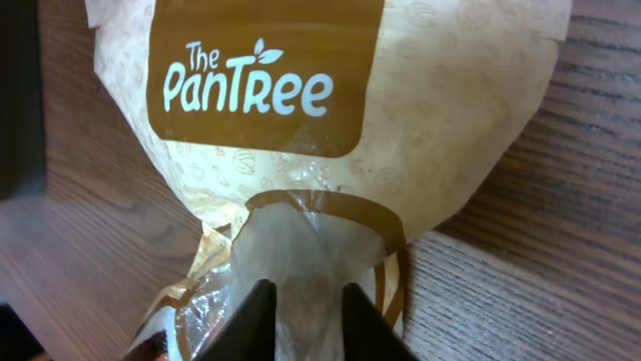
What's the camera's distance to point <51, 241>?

11.7 in

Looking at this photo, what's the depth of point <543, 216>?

3.8 in

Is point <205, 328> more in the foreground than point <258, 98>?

No

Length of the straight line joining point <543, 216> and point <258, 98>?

3.5 in

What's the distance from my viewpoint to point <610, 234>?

3.5 in

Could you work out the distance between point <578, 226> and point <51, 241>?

15.1 in

